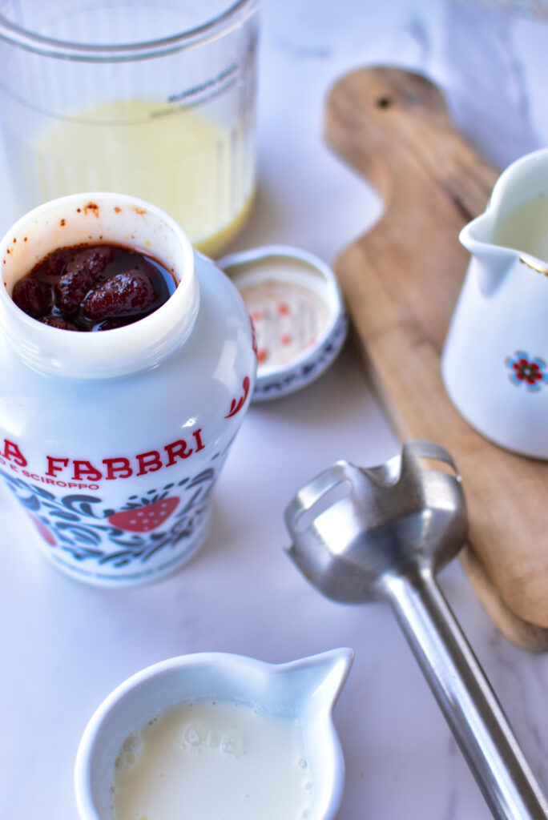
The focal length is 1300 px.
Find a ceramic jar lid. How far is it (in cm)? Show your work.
Position in the image: (289, 314)
Opposite edges: (273, 245), (303, 386)
Size in the image = √((303 − 273)² + (386 − 245)²) = 144 px
Actual size ≈ 6.0 cm
Depth = focal length × actual size / size in the image = 1300 × 6.0 / 144 = 54.2 cm
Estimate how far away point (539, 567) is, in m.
0.468
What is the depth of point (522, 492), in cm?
48.5
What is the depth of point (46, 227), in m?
0.412
